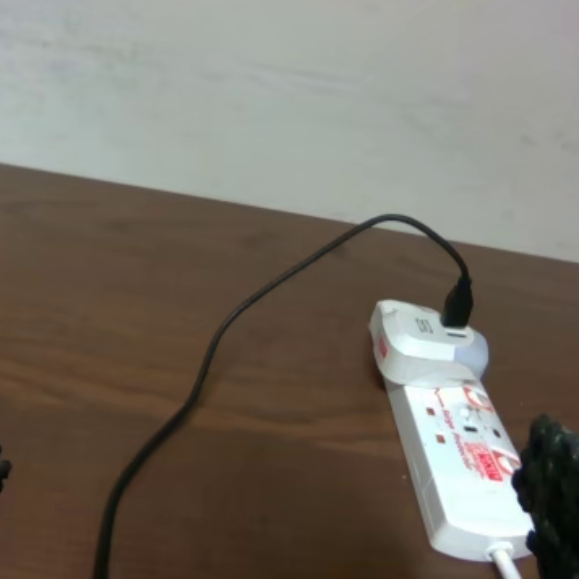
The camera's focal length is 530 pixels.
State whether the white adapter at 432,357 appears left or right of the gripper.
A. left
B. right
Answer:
B
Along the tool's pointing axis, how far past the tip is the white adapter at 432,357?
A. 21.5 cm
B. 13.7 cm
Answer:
A
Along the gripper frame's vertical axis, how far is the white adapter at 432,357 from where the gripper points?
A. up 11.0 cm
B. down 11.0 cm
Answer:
B
